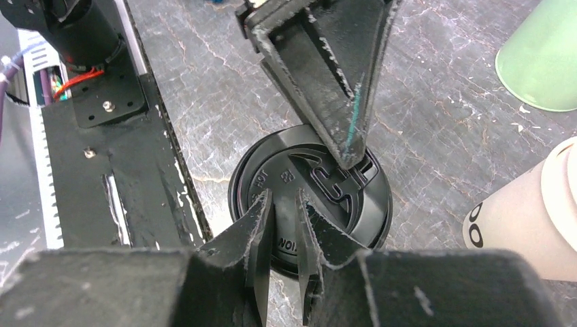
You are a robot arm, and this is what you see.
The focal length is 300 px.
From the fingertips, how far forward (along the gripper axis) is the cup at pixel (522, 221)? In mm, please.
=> 8 millimeters
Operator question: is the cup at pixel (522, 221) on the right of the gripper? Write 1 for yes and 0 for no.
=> 1
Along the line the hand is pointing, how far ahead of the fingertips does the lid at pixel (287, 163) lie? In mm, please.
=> 22 millimeters
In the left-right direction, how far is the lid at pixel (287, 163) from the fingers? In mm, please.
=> right by 2 millimeters
